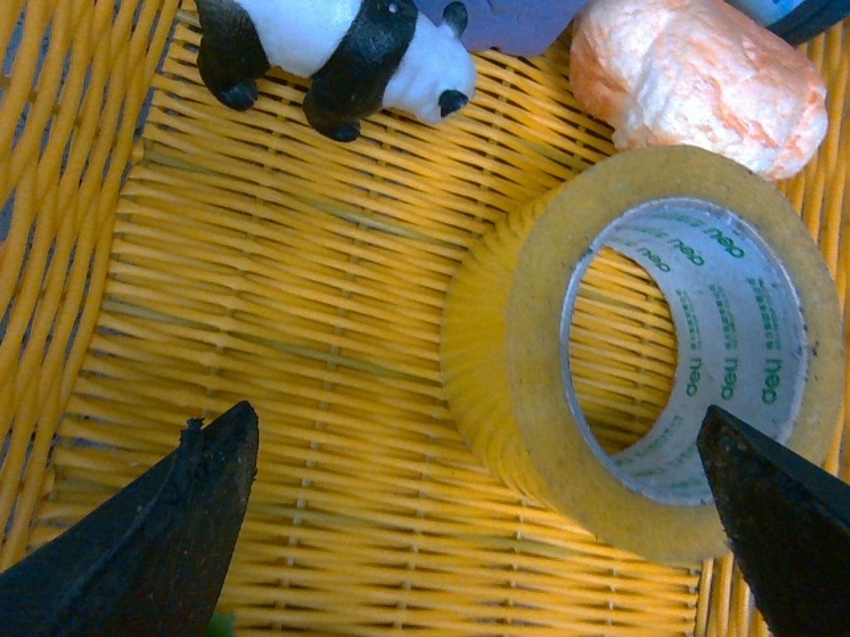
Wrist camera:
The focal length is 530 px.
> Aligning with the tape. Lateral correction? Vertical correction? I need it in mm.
80 millimetres right, 8 millimetres up
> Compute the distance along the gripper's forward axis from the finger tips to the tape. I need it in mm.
67 millimetres
